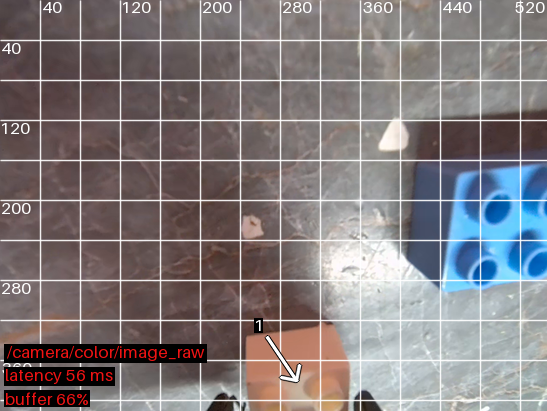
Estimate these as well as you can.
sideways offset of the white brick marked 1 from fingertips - 0.001 m right
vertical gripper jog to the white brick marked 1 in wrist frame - 0.016 m up
